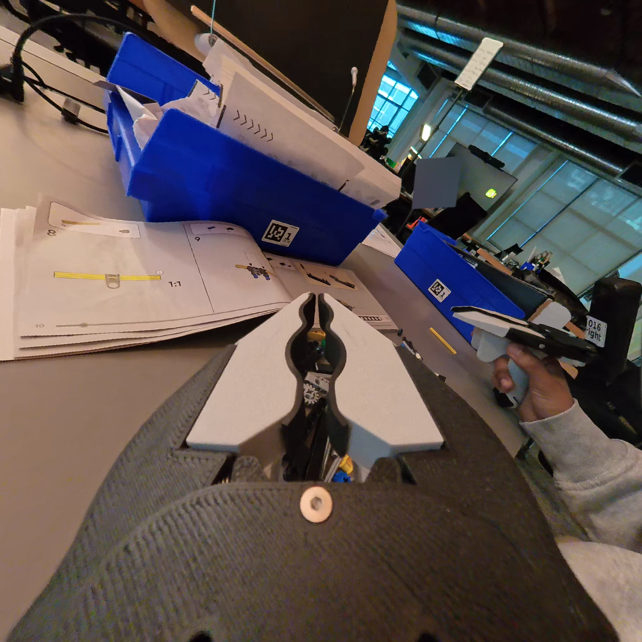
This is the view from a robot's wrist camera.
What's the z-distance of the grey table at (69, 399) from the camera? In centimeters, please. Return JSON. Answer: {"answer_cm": 12.8}
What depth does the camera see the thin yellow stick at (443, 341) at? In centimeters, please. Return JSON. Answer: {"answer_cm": 44.2}
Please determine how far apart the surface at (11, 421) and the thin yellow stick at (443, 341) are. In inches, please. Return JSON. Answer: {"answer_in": 18.4}
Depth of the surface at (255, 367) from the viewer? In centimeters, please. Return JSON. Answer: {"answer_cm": 8.6}
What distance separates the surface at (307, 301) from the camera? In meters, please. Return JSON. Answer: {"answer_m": 0.122}
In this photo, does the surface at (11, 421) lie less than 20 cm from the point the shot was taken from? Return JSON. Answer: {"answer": true}
